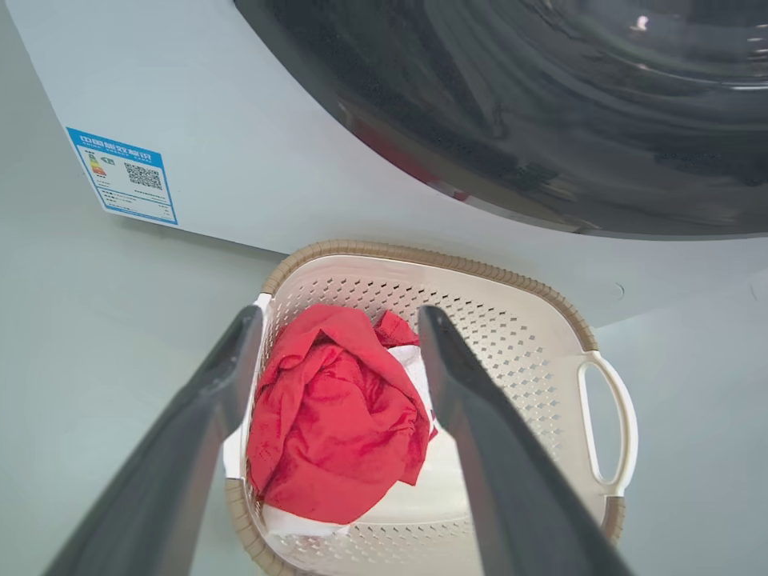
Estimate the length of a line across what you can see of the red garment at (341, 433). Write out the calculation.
Physical size: about 17.2 cm
Opposite edges: (339, 533), (345, 306)
Apparent size = sqrt((345 - 339)^2 + (533 - 306)^2) = 227 px
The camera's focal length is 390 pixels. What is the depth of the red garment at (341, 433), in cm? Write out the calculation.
Depth = focal length * physical size / apparent size = 390 * 17.2 / 227 = 29.6 cm
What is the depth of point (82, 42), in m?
0.216
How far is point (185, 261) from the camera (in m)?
0.428
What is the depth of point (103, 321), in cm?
38.4
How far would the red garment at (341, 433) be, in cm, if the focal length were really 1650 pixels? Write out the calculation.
Depth = focal length * physical size / apparent size = 1650 * 17.2 / 227 = 125.0 cm
